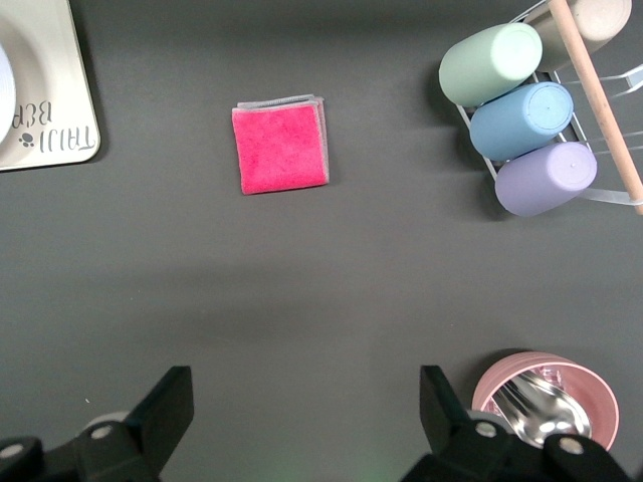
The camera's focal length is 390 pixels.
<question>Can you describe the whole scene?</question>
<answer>A grey tabletop is seen from above, with a folded bright pink cloth lying in the open and part of a cream tray with lettering and a paw print at the upper left. At the upper right, green, blue, purple and beige cups rest in a white wire rack with a wooden handle. Two black gripper fingers reach in from the bottom, and a pink container with shiny metal utensils sits at the lower right.</answer>
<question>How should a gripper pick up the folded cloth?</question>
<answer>Pinch it gently by an edge.</answer>
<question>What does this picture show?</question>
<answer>A robot's black gripper fingers are seen over a grey surface with a folded pink cloth, a rack of pastel cups, a cream tray and a pink container holding metal utensils.</answer>
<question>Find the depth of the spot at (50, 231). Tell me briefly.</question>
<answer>Approximately 57.0 cm.</answer>
